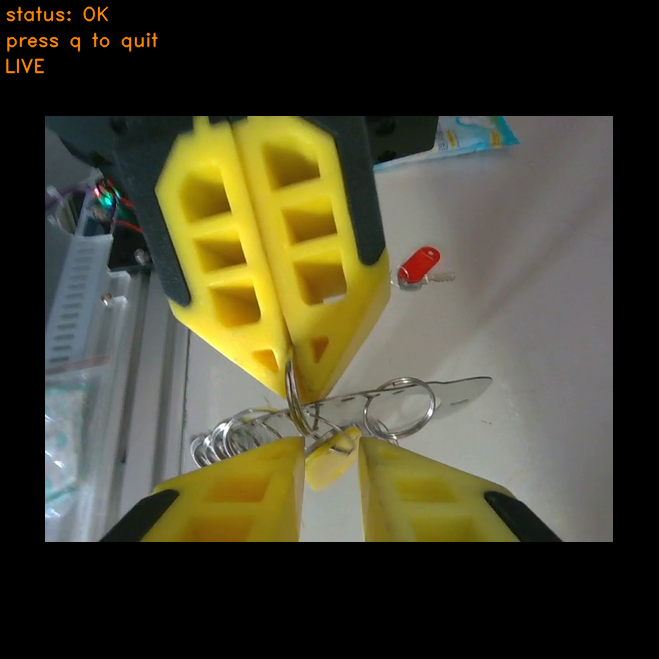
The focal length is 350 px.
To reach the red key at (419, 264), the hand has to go right.
